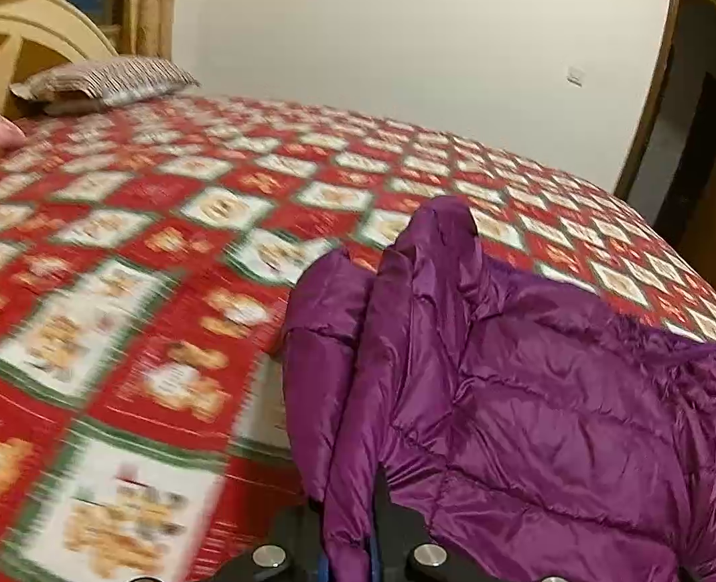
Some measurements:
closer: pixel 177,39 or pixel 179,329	pixel 179,329
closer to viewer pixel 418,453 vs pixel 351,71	pixel 418,453
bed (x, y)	72,321
